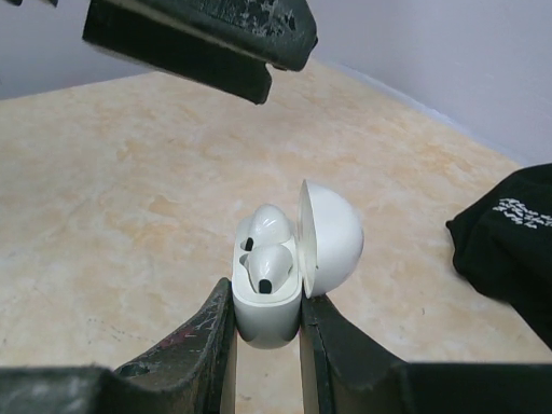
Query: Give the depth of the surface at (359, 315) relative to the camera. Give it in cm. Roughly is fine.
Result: Approximately 36 cm
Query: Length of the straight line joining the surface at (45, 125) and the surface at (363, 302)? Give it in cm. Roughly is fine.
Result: Approximately 46 cm
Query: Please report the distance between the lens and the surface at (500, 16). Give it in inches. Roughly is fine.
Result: Approximately 23 in
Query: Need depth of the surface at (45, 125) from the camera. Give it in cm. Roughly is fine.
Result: Approximately 55 cm
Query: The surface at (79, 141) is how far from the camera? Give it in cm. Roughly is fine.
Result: Approximately 53 cm
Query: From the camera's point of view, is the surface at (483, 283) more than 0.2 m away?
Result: Yes
